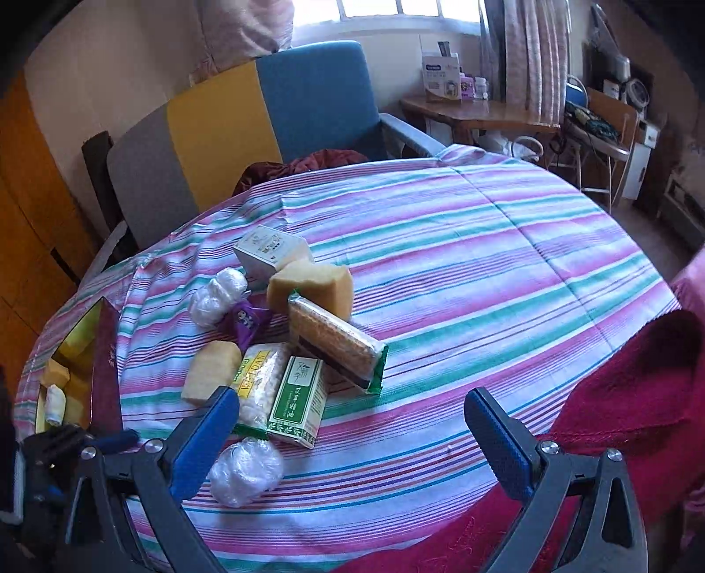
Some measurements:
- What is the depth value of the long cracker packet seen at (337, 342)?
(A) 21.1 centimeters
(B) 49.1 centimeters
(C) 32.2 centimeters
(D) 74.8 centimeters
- A
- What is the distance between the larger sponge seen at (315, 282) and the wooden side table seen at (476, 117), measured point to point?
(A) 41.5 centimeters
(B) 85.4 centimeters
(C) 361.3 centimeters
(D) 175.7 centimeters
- B
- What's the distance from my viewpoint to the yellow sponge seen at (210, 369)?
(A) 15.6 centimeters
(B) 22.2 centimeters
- B
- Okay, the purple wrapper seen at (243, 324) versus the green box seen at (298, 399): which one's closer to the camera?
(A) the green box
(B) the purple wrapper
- A
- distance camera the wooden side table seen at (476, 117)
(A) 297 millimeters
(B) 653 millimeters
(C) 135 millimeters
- B
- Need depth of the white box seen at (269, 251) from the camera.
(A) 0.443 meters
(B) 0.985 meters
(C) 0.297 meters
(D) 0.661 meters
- C
